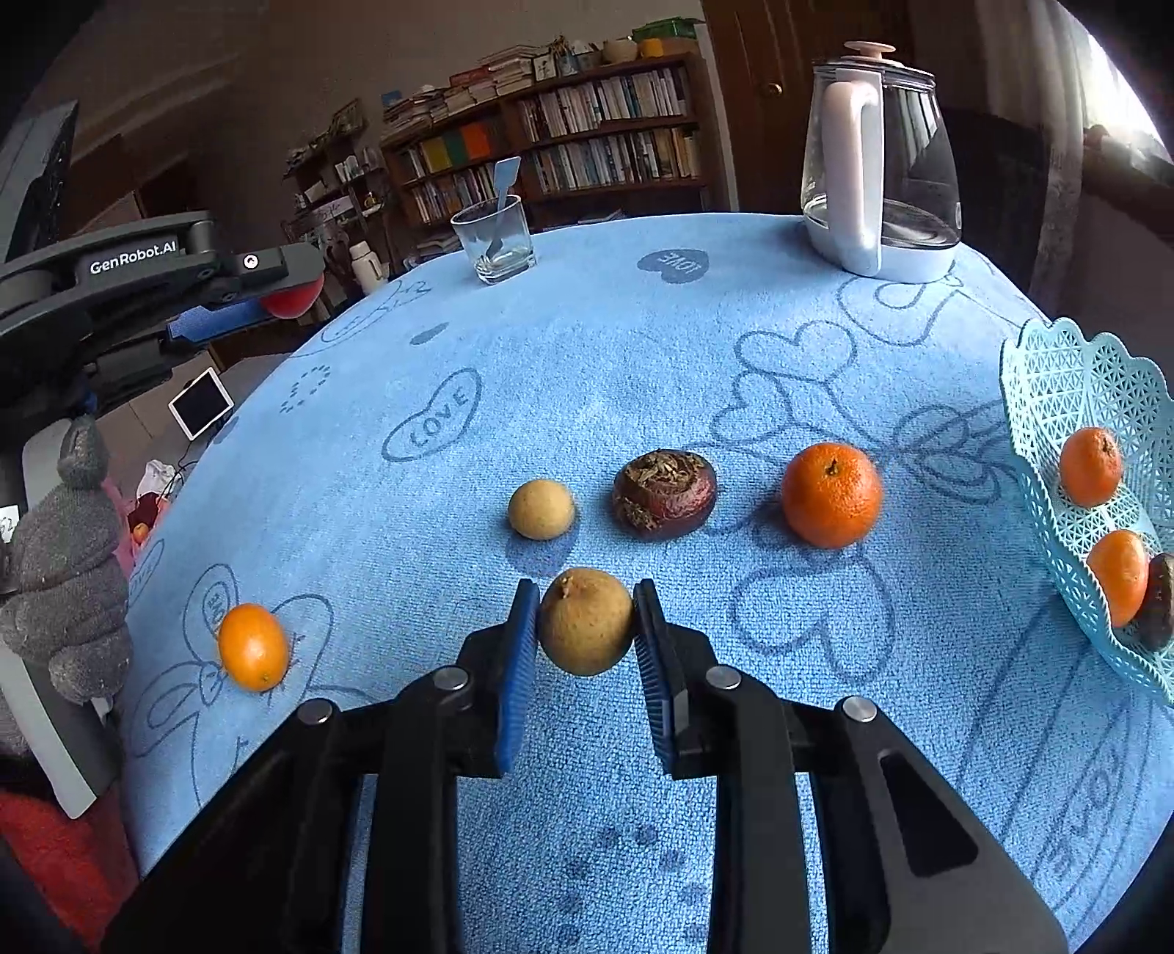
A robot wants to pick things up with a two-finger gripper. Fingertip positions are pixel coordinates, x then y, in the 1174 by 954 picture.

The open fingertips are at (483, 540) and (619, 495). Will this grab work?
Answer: No

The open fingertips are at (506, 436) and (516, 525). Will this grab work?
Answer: No

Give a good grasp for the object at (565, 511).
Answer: [[533, 590], [552, 462]]

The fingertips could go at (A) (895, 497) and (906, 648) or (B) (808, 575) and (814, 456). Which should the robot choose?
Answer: B

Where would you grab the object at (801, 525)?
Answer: [[752, 487], [898, 536]]

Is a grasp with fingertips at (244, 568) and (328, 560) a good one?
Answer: No

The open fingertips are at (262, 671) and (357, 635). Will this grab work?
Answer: No

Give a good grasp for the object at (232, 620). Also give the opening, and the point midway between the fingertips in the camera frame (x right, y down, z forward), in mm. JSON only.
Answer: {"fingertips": [[229, 682], [310, 650]], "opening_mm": 62, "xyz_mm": [-147, 87, 159]}

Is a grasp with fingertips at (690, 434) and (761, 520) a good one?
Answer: No

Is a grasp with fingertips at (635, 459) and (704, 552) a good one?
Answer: Yes

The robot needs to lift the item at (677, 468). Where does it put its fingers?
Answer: [[633, 440], [706, 579]]

